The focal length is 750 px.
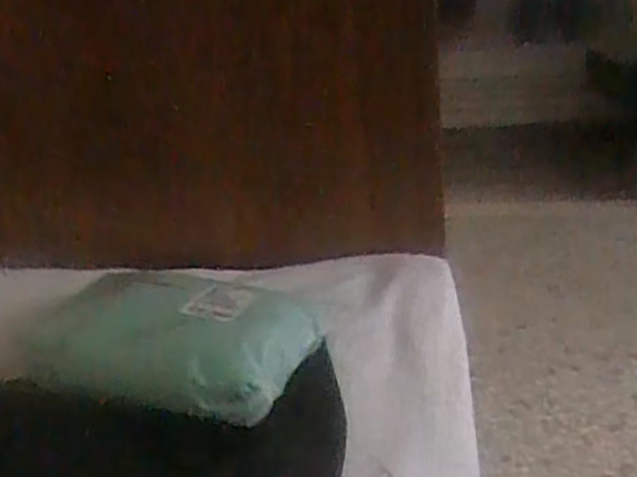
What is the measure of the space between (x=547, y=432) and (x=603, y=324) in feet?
0.885

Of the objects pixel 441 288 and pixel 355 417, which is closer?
pixel 355 417

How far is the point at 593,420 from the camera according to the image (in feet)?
4.008

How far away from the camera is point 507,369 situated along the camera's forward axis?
133.2cm

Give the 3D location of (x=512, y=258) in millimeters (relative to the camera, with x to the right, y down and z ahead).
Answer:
(384, 40, 1480)

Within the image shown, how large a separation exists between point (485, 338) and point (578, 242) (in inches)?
12.71

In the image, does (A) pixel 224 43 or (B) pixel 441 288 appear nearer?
(A) pixel 224 43

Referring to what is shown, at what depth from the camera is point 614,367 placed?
1.307 metres

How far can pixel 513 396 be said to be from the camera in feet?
4.219

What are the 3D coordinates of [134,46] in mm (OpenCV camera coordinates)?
(-121, -127, 496)

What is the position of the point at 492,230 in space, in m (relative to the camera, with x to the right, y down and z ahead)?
(0.351, -0.016, 1.507)

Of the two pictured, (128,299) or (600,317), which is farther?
(600,317)

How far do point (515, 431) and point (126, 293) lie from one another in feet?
2.723

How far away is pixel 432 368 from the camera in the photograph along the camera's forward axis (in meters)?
0.620

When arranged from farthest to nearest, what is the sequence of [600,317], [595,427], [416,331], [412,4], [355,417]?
1. [600,317]
2. [595,427]
3. [416,331]
4. [355,417]
5. [412,4]

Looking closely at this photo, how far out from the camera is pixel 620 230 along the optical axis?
1531 mm

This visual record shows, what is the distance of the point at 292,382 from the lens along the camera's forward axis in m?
0.570

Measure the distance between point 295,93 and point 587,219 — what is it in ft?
3.904

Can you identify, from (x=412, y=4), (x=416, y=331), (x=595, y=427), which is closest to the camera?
(x=412, y=4)

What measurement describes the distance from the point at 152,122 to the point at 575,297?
1.055m

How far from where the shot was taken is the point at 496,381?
131.2 cm

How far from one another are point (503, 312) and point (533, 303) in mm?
64

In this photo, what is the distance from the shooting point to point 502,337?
4.515 feet
